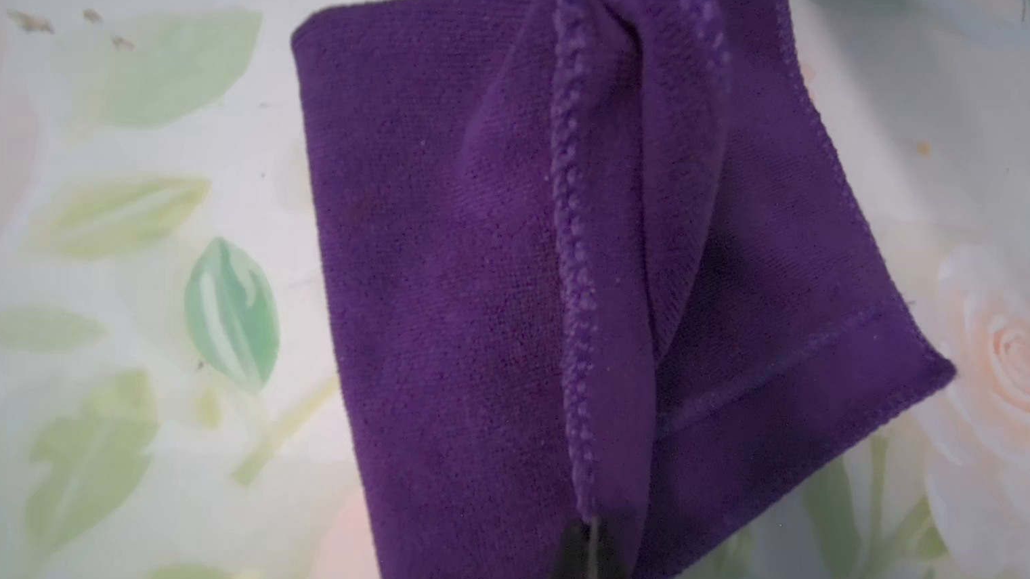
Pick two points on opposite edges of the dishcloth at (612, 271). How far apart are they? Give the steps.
Physical size ≈ 18.1 cm
Edges: (338, 368), (850, 188)
Apparent size = √((850 - 338)² + (368 - 188)²) = 543 px
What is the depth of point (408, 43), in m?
0.138
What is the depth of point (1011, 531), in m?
0.167
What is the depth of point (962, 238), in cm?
18.7
